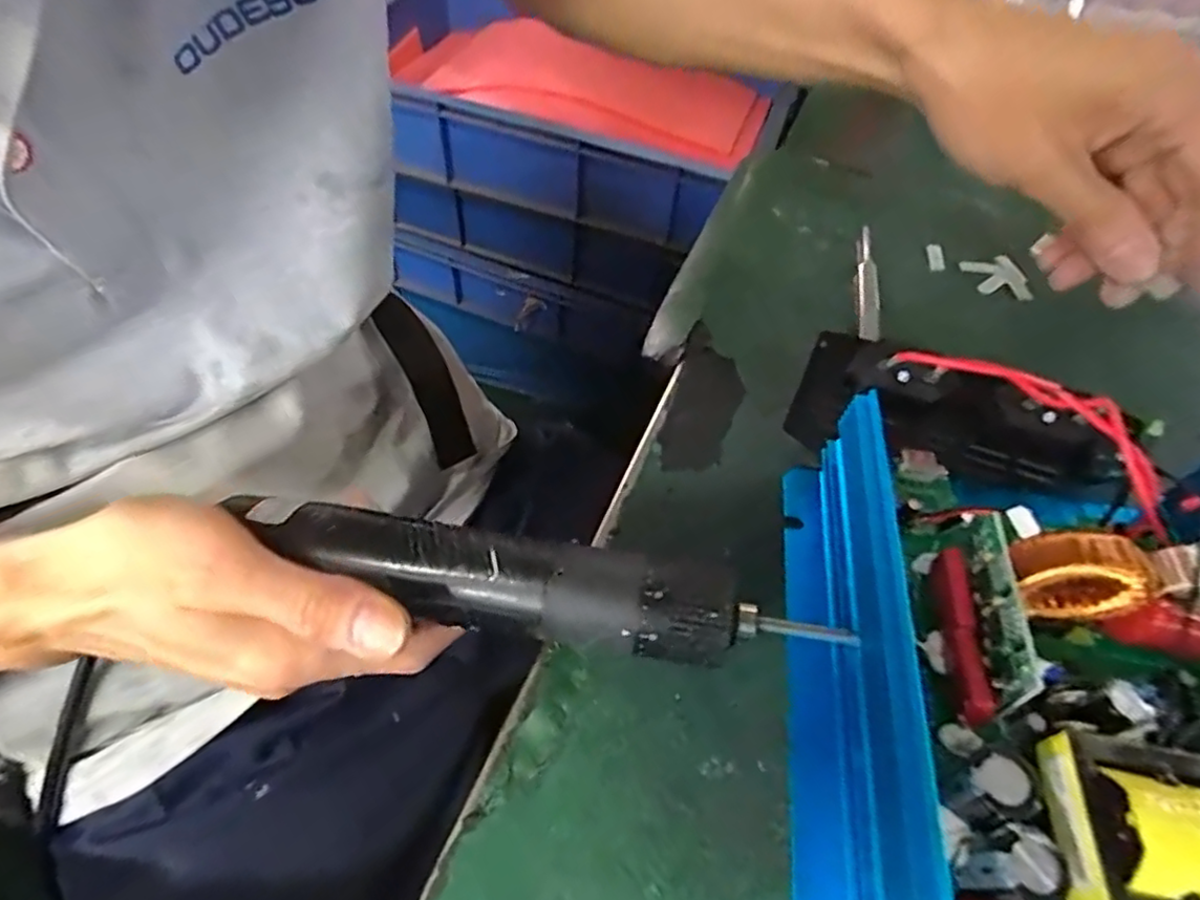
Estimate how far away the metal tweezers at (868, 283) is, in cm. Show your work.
Opposite edges: (863, 226), (871, 341)
Real span across the line of sight ~ 6.6 cm
Span in the image = sqrt((871 - 863)**2 + (341 - 226)**2) = 115 px
Focal length ~ 650 px
Depth = focal length * real span / span in the image = 650 * 6.6 / 115 = 37.3 cm
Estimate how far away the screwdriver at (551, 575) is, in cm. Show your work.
Opposite edges: (262, 544), (859, 638)
Real span across the line of sight ~ 21.3 cm
Span in the image = sqrt((859 - 262)**2 + (638 - 544)**2) = 604 px
Depth = focal length * real span / span in the image = 650 * 21.3 / 604 = 22.9 cm
